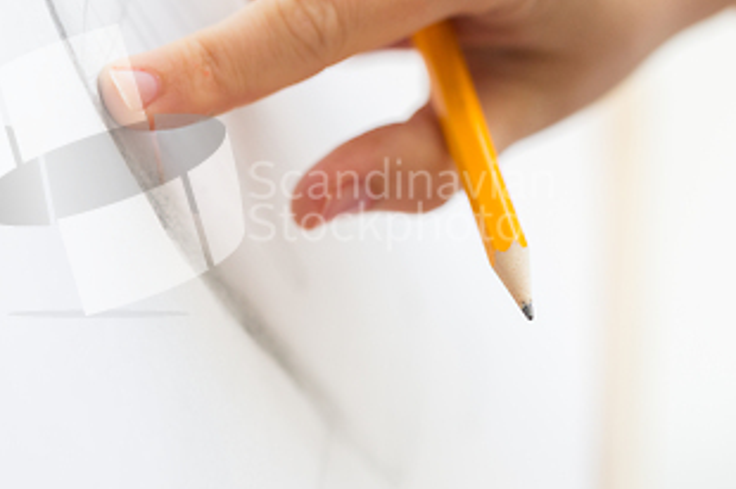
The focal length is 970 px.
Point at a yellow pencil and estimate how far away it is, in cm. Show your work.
Location: (476, 160)
Opposite edges: (430, 27), (530, 319)
Apparent span = √((530 − 430)² + (319 − 27)²) = 309 px
Real span ≈ 5.8 cm
Distance = focal length × real span ÷ apparent span = 970 × 5.8 ÷ 309 = 18.2 cm
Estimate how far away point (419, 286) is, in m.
0.22
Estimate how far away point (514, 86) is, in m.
0.21
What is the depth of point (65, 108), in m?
0.13
